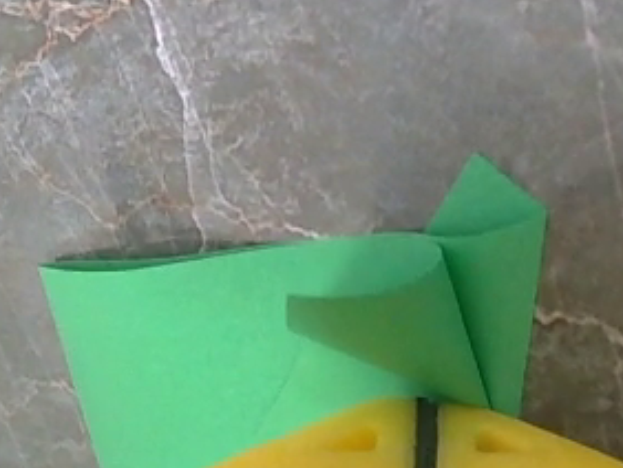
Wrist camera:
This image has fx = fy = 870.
- distance from camera to the spot at pixel (34, 396): 15.2 cm
- spatial distance the spot at pixel (553, 171) to the spot at pixel (383, 126): 1.9 cm
- which nearer the spot at pixel (111, 160) or the spot at pixel (553, 171): the spot at pixel (553, 171)
